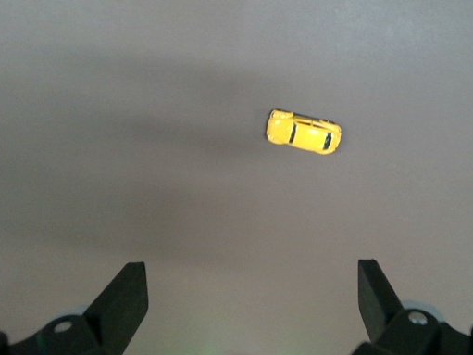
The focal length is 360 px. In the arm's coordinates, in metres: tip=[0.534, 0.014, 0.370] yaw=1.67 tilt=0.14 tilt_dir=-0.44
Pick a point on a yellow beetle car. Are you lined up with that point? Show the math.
Yellow beetle car: at (298, 131)
Going straight down, the gripper lands at: (284, 120)
Gap right in the picture ≈ 0.019 m
Gap up in the picture ≈ -0.014 m
Picture right, in the arm's axes = (cos(yaw), sin(yaw)) = (cos(1.67), sin(1.67)) = (-0.099, 0.995)
Picture up, in the arm's axes = (-sin(yaw), cos(yaw)) = (-0.995, -0.099)
Move = gap right × picture right + gap up × picture up = 0.019 × (-0.099, 0.995) + (-0.014) × (-0.995, -0.099) = (0.012, 0.020) m
Goal = tip + move = (0.534, 0.014) + (0.012, 0.020) = (0.546, 0.034) m
Distance to move = √(0.012² + 0.020²) = 0.023 m
Lined up (within 0.02 m)? 0.023 ≥ 0.02, so no
